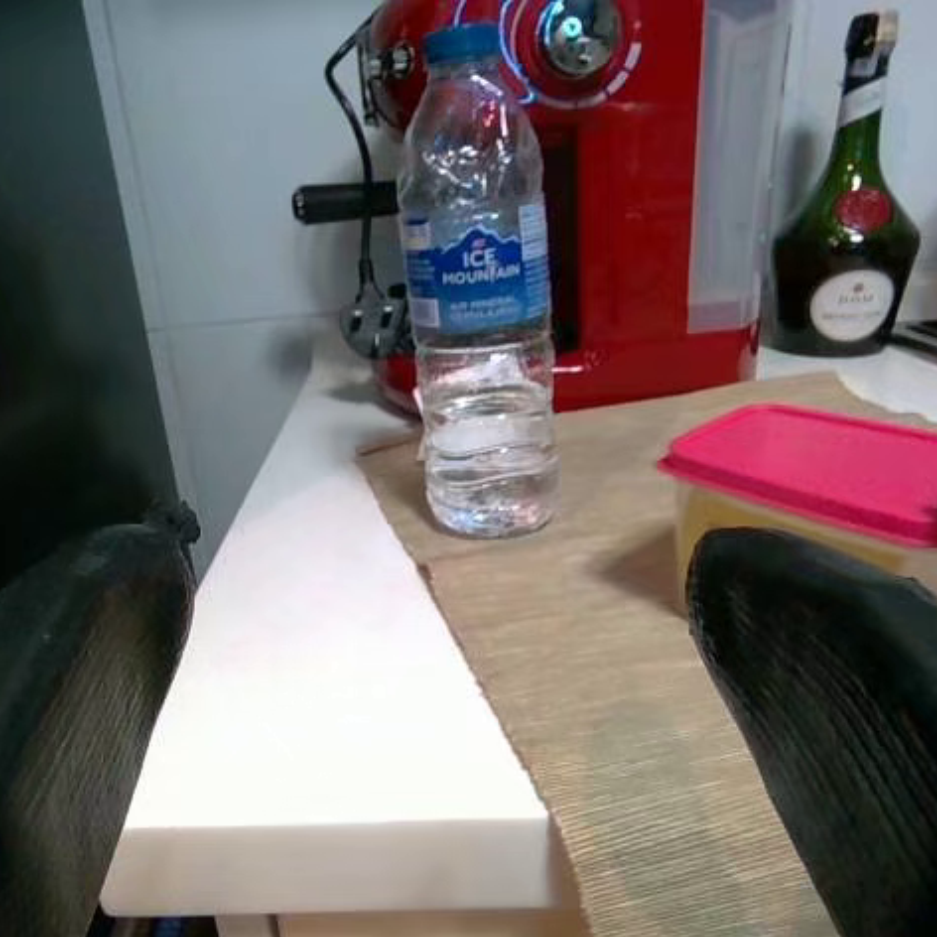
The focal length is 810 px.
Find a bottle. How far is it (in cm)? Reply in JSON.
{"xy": [471, 183], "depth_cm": 31.4}
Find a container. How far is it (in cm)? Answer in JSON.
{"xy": [854, 485], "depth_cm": 23.5}
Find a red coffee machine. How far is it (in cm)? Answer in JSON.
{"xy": [652, 98], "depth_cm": 45.4}
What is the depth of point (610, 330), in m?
0.51
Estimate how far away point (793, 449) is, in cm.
26.1
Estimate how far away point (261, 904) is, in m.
0.23
